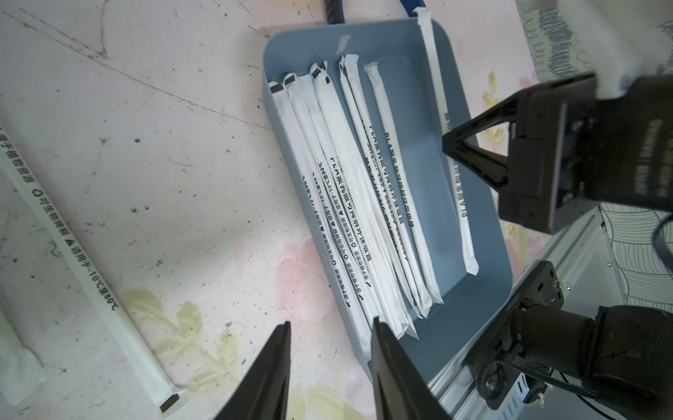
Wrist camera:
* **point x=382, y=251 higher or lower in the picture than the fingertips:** Higher
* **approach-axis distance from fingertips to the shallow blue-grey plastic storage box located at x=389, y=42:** 0.193 metres
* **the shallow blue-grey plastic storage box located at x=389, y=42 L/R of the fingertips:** Right
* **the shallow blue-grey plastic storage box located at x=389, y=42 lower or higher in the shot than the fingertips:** Higher
